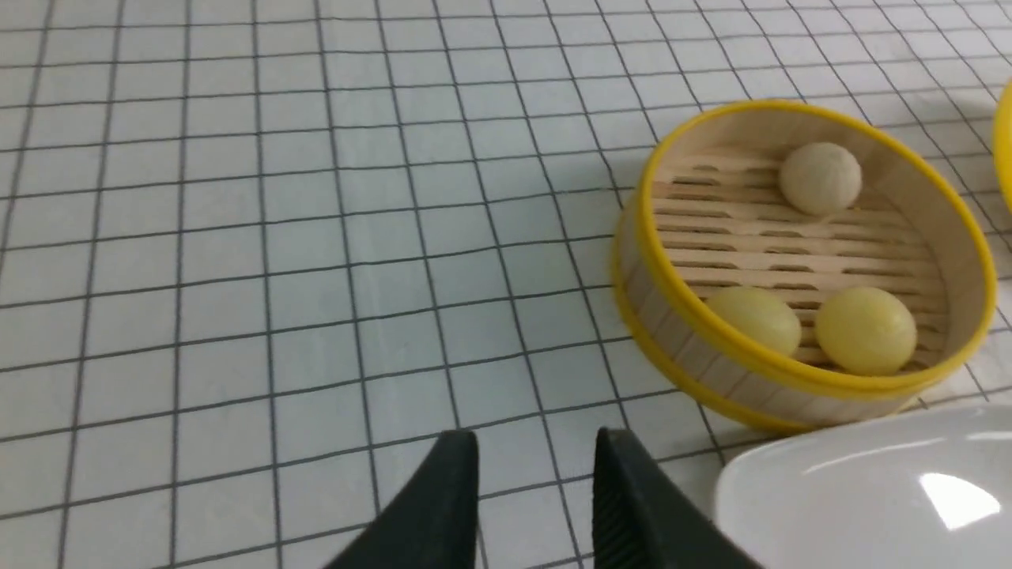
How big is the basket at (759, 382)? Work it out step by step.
Actual size ≈ 20.7 cm
Edge pixels: (637, 187), (968, 358)
Apparent size = √((968 − 637)² + (358 − 187)²) = 373 px
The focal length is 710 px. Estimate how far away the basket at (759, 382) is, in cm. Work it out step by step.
Distance = focal length × actual size ÷ apparent size = 710 × 20.7 ÷ 373 = 39.4 cm
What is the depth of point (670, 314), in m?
0.404
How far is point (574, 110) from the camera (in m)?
0.559
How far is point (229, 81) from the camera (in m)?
0.525
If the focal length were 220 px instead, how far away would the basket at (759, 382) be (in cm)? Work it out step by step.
Distance = focal length × actual size ÷ apparent size = 220 × 20.7 ÷ 373 = 12.2 cm
